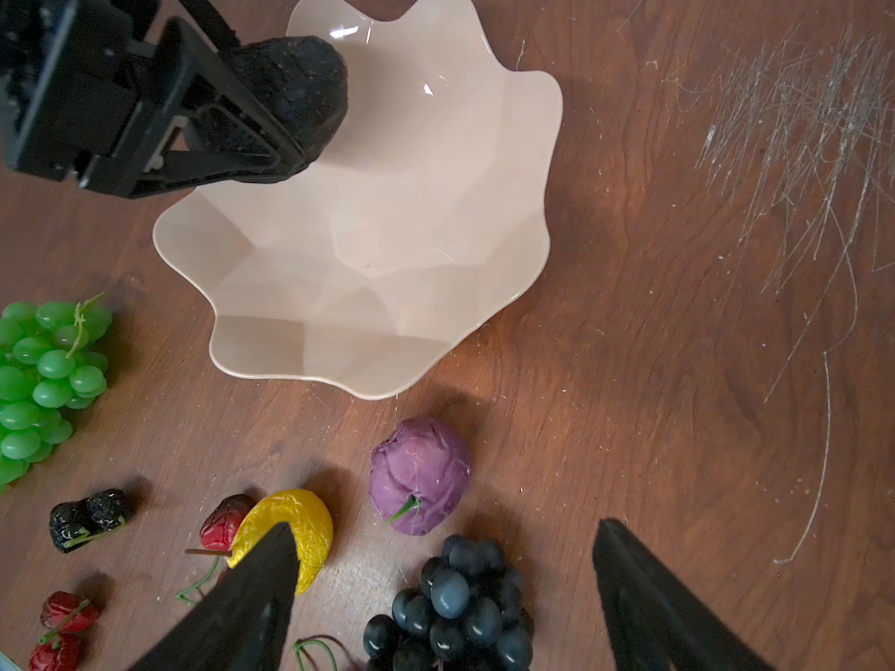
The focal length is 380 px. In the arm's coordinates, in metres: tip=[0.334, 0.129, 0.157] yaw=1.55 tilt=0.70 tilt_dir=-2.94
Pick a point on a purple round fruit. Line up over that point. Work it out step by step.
Purple round fruit: at (420, 477)
Where the gripper would land: (484, 462)
Error right in the image ≈ -0.030 m
Error up in the image ≈ -0.002 m
Image right, in the arm's axes = (cos(yaw), sin(yaw)) = (cos(1.55), sin(1.55)) = (0.021, 1.000)
Image up, in the arm's axes = (-sin(yaw), cos(yaw)) = (-1.000, 0.021)
Move = error right × image right + error up × image up = -0.030 × (0.021, 1.000) + (-0.002) × (-1.000, 0.021) = (0.001, -0.030) m
New position = tip + move = (0.334, 0.129) + (0.001, -0.030) = (0.335, 0.099) m
Length of the move = √(0.001² + (-0.030)²) = 0.030 m
Already lined up (within 0.02 m)? 0.030 ≥ 0.02, so no
